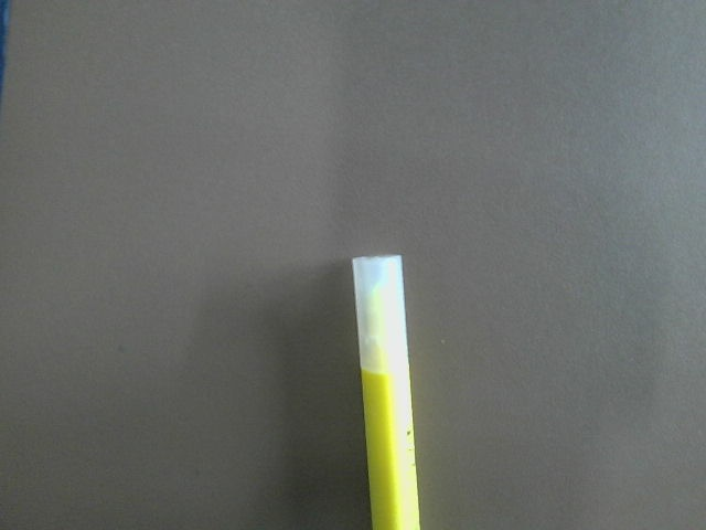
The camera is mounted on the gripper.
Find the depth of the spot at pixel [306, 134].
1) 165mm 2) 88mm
1
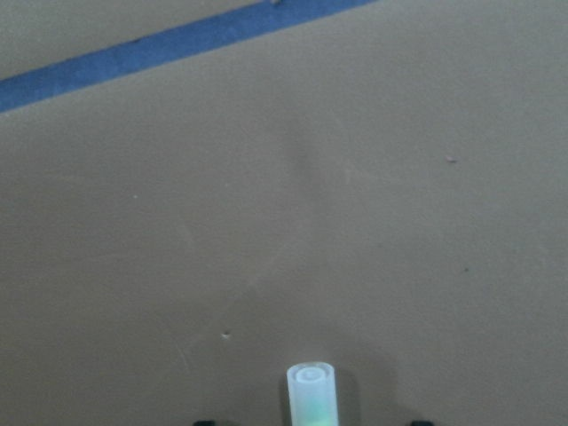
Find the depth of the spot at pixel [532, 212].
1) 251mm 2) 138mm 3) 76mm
2
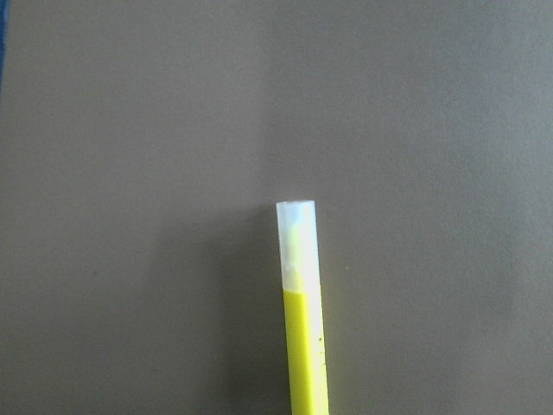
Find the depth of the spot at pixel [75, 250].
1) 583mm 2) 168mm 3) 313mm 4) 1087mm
2
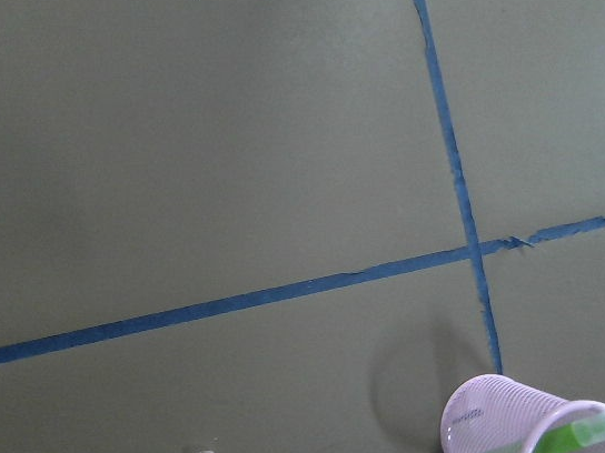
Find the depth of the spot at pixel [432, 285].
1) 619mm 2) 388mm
2
